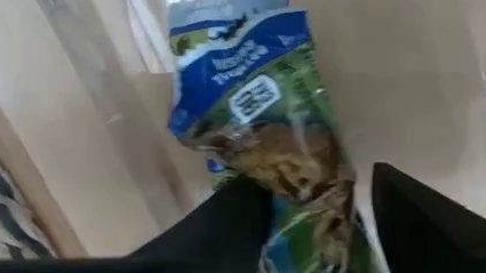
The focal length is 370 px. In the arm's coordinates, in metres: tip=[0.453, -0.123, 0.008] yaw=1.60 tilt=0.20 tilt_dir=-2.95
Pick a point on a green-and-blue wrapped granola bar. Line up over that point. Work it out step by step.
Green-and-blue wrapped granola bar: at (261, 130)
Going straight down, the gripper lands at: (317, 177)
Gap right in the picture ≈ -0.014 m
Gap up in the picture ≈ 0.018 m
Picture right, in the arm's axes = (cos(yaw), sin(yaw)) = (cos(1.60), sin(1.60)) = (-0.029, 1.000)
Picture up, in the arm's axes = (-sin(yaw), cos(yaw)) = (-1.000, -0.029)
Move = gap right · picture right + gap up · picture up = -0.014 · (-0.029, 1.000) + 0.018 · (-1.000, -0.029) = (-0.018, -0.015) m
Target = tip + move = (0.453, -0.123) + (-0.018, -0.015) = (0.435, -0.138) m
Distance to move = √((-0.018)² + (-0.015)²) = 0.023 m
Already lined up (within 0.02 m)? 0.023 ≥ 0.02, so no
